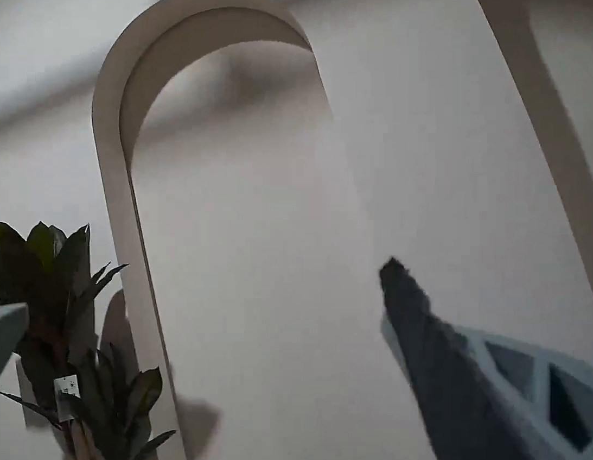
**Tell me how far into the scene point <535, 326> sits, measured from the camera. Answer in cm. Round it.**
141

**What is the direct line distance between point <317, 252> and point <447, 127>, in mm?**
556

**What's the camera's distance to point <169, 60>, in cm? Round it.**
190

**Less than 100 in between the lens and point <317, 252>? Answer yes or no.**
Yes

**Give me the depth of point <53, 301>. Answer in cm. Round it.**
150

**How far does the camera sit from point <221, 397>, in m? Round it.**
1.78

